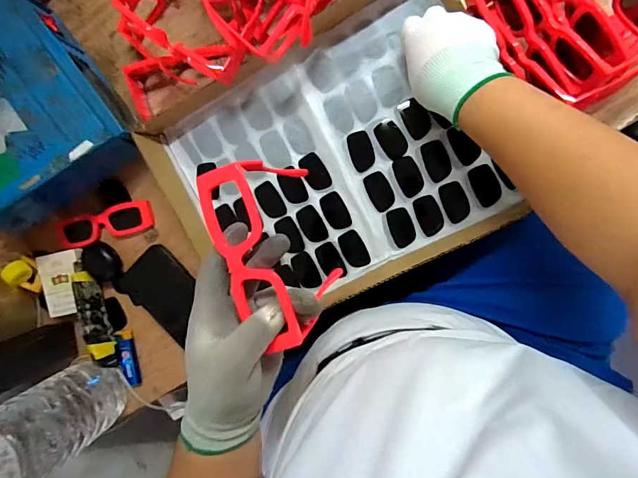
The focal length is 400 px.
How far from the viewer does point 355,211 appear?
0.512 metres

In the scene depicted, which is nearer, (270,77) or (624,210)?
(624,210)

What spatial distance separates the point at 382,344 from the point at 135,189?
40.5cm

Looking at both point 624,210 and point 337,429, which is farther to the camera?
point 337,429

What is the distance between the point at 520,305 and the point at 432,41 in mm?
319

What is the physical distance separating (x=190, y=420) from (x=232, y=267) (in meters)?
0.124

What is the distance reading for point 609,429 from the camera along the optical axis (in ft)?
0.743

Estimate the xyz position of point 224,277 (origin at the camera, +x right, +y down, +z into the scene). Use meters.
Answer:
(-0.073, 0.030, 0.319)

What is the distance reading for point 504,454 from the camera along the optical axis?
246mm

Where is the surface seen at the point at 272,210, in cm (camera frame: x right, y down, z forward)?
(-6.0, -3.8, 52.9)

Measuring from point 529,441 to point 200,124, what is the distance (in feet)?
1.620

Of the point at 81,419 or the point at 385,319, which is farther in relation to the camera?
the point at 81,419

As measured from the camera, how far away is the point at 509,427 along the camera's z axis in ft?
0.857

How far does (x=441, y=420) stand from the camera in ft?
0.978

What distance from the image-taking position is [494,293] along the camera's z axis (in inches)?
19.19

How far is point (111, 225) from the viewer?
1.914 ft

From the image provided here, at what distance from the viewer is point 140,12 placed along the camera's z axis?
0.544 meters

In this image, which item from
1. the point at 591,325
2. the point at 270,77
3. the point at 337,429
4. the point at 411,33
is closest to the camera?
the point at 337,429

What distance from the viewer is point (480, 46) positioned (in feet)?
1.188

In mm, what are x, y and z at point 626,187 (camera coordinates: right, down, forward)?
(221, -37, 274)

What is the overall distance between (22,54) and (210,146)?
0.746 feet

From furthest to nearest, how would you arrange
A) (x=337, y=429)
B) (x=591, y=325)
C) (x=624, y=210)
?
1. (x=591, y=325)
2. (x=337, y=429)
3. (x=624, y=210)

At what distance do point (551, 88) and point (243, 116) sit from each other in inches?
14.26
